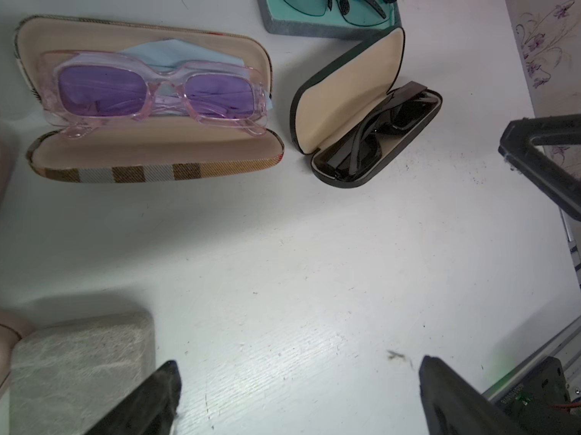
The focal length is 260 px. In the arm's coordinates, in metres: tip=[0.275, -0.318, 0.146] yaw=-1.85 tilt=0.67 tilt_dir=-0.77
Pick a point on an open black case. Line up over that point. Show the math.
Open black case: at (350, 91)
Where the gripper would land: (249, 306)
Gap right in the image ≈ 0.090 m
Gap up in the image ≈ 0.190 m
Image right, in the arm's axes = (cos(yaw), sin(yaw)) = (cos(-1.85), sin(-1.85)) = (-0.276, -0.961)
Image up, in the arm's axes = (-sin(yaw), cos(yaw)) = (0.961, -0.276)
Move = gap right * image right + gap up * image up = 0.090 * (-0.276, -0.961) + 0.190 * (0.961, -0.276) = (0.158, -0.139) m
Target = tip + move = (0.275, -0.318) + (0.158, -0.139) = (0.433, -0.457) m
Distance to move = sqrt(0.158^2 + (-0.139)^2) = 0.210 m
Lined up already (within 0.02 m)? 0.210 >= 0.02, so no
